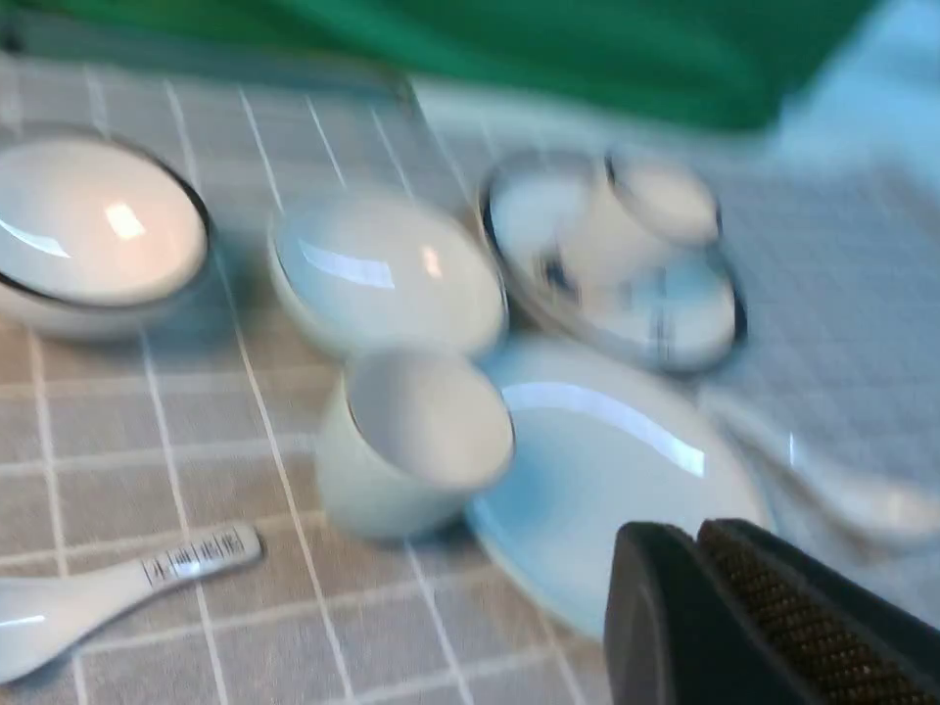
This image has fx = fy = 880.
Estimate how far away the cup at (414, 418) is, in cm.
37.4
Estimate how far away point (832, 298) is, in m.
0.664
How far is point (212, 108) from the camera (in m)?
0.547
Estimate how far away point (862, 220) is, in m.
0.773
